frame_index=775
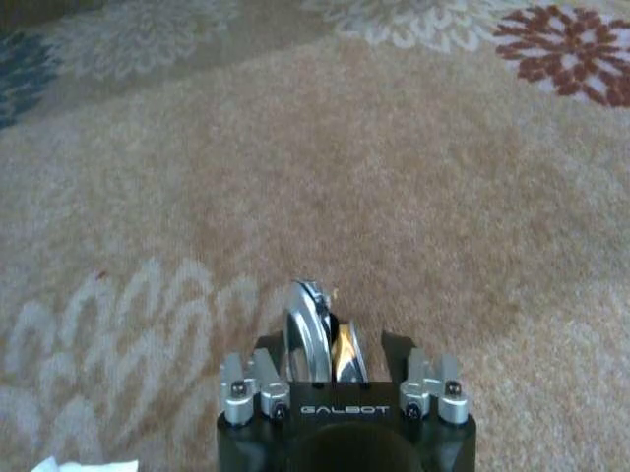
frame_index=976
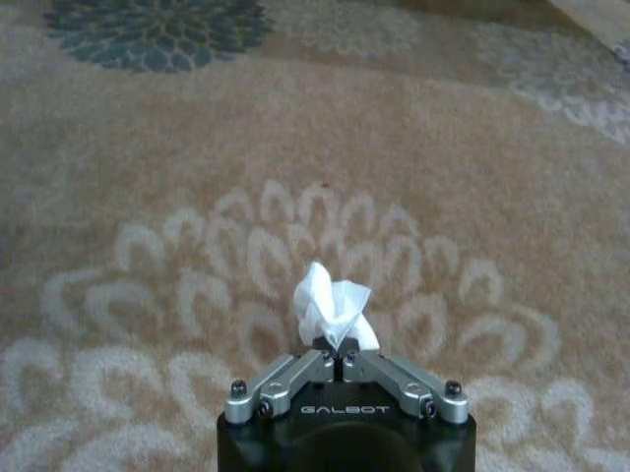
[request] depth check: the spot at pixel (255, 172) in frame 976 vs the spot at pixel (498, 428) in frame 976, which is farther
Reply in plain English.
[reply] The spot at pixel (255, 172) in frame 976 is more distant.
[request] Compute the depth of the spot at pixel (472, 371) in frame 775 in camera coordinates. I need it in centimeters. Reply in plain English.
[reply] The spot at pixel (472, 371) in frame 775 sits about 21.6 cm away.
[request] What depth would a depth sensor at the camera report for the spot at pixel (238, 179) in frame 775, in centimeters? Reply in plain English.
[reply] Approximately 32.8 cm.
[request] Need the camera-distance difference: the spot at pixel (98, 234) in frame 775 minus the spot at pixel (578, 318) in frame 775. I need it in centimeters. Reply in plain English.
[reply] Just about 7.1 cm.
